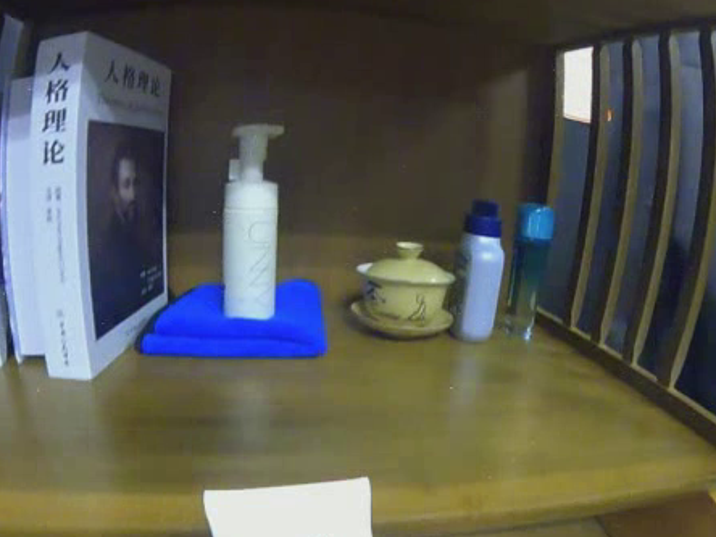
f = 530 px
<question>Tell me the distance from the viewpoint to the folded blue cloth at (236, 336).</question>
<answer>14.8 in</answer>
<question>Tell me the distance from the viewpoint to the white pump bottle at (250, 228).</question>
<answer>16.1 in</answer>
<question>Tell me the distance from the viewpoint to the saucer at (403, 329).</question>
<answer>16.9 in</answer>
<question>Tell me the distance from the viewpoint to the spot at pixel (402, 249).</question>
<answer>17.6 in</answer>
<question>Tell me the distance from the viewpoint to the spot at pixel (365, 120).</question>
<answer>20.3 in</answer>
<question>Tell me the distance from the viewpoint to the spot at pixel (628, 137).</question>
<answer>16.2 in</answer>
